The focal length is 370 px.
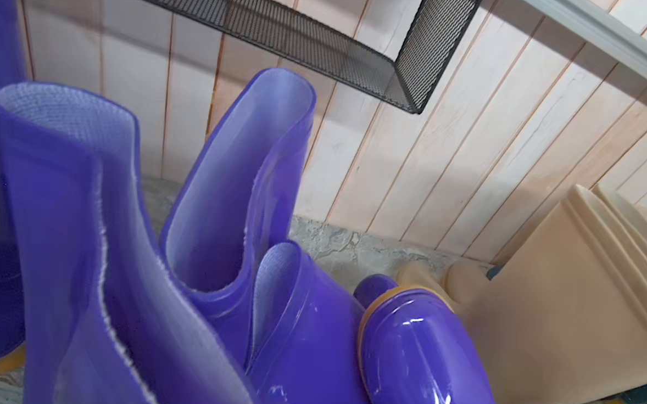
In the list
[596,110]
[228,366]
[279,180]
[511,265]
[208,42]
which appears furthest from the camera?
[596,110]

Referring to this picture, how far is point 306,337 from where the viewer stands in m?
0.218

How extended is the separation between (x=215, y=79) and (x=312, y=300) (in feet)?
1.110

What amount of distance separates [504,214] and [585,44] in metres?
0.270

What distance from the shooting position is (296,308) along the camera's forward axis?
0.704 feet

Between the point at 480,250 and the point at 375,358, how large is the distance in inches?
20.97

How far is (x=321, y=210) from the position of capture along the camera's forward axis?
611 millimetres

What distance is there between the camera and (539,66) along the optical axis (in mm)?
484

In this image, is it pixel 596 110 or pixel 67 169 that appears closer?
pixel 67 169

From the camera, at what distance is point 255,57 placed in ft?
1.529

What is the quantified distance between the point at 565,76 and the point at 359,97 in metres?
0.282

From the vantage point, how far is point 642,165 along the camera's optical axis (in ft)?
1.924

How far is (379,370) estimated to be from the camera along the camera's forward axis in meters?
0.228

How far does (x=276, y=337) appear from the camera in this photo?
20.3cm

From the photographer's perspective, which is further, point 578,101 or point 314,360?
point 578,101

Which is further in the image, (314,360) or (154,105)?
(154,105)

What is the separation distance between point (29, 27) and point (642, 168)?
866mm

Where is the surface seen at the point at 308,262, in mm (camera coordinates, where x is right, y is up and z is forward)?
(-8, -36, 225)

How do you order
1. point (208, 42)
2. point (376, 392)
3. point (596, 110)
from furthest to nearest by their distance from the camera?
point (596, 110), point (208, 42), point (376, 392)

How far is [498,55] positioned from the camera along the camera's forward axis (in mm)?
474

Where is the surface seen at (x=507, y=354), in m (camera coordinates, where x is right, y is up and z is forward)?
(0.187, -0.145, 0.344)

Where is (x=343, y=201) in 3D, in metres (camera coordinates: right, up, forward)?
(0.035, -0.003, 0.603)

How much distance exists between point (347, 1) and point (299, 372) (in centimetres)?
37.2
